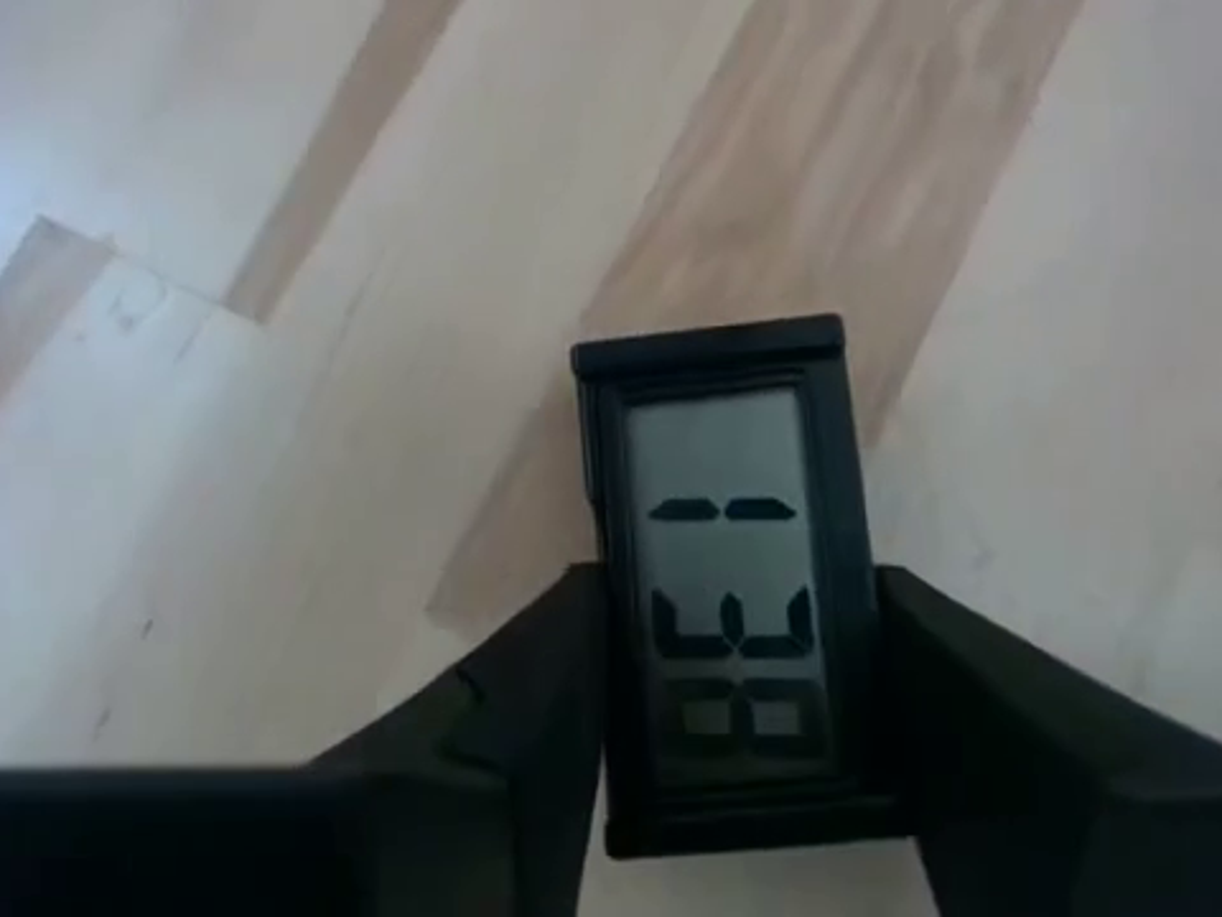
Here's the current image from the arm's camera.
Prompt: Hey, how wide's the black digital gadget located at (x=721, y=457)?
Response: 30 mm

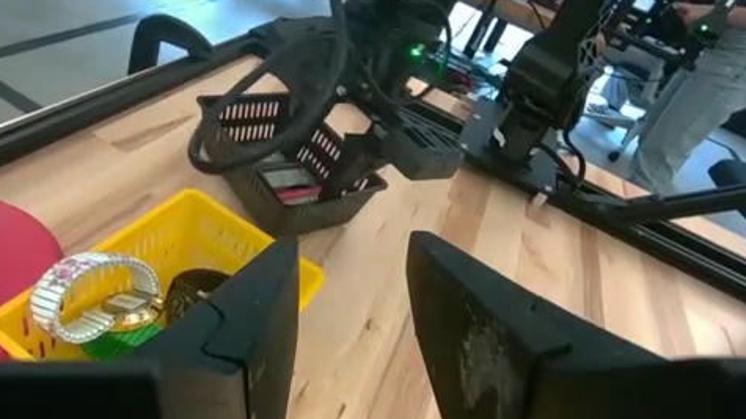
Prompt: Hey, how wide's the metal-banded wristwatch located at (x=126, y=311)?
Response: 43 mm

